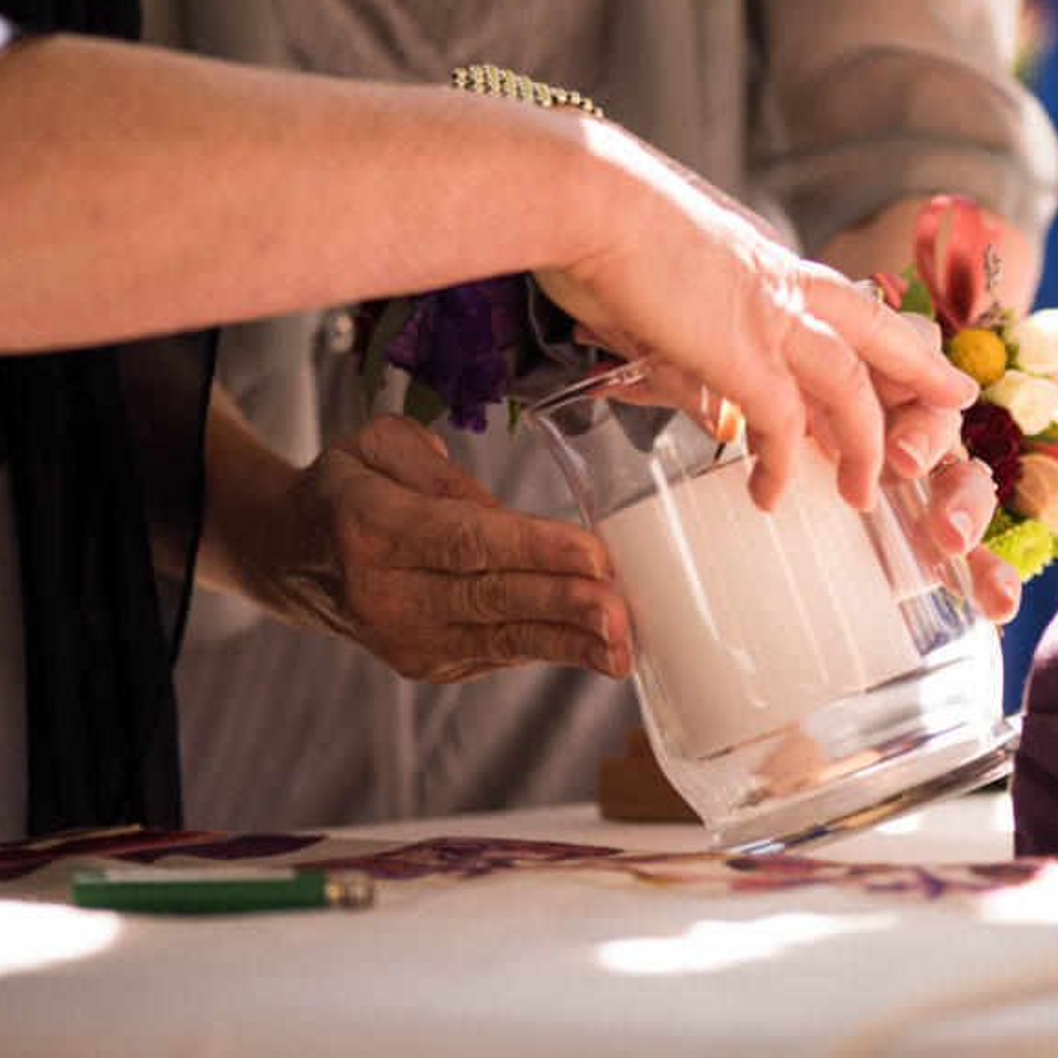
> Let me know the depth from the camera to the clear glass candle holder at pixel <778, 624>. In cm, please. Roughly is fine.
Roughly 109 centimeters.
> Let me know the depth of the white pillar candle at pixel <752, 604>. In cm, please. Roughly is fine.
Roughly 110 centimeters.
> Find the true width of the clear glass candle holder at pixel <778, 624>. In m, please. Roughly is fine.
0.14 meters, roughly.
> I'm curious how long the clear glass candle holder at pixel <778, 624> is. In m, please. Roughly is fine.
0.21 meters.
